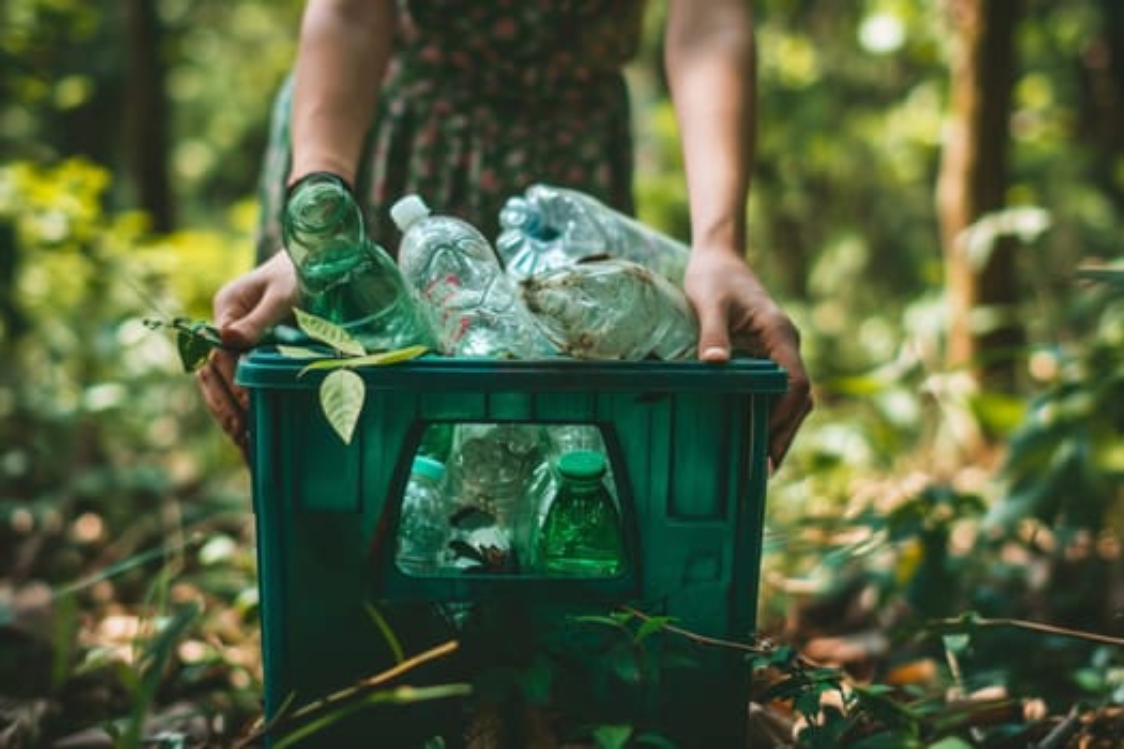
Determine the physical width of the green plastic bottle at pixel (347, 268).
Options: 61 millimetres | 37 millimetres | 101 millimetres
61 millimetres
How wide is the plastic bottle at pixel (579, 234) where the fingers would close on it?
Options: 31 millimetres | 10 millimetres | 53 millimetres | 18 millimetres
53 millimetres
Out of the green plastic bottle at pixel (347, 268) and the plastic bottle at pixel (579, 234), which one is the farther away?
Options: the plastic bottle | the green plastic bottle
the plastic bottle
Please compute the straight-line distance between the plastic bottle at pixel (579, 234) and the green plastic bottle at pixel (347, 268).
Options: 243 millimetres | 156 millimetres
243 millimetres
